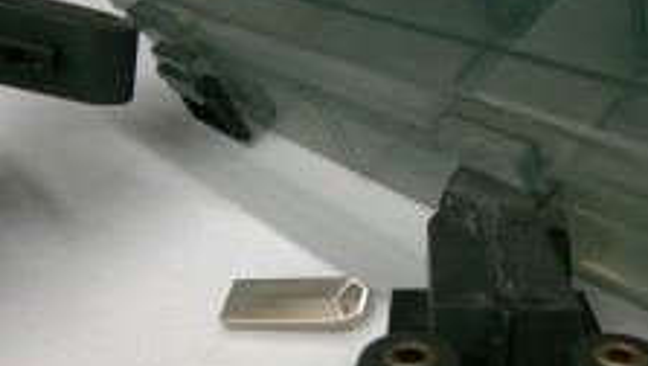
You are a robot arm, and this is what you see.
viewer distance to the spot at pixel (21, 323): 7.7 inches
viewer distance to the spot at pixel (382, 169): 6.3 inches
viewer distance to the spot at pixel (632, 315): 4.7 inches
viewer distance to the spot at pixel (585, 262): 4.7 inches
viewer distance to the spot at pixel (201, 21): 6.6 inches
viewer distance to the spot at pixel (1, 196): 9.7 inches
